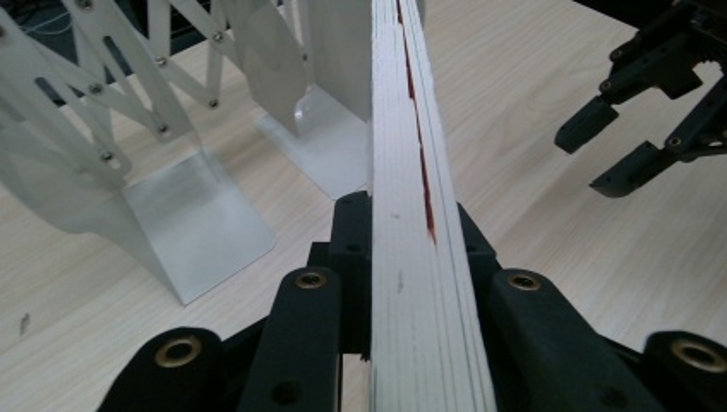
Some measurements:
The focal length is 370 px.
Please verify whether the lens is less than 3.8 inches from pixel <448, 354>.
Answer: yes
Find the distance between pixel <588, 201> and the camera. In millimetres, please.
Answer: approx. 325 millimetres
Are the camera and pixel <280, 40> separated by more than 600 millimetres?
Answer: no
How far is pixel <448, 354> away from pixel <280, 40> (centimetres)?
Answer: approx. 24.4 centimetres
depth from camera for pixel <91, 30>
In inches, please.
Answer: approx. 9.7 inches
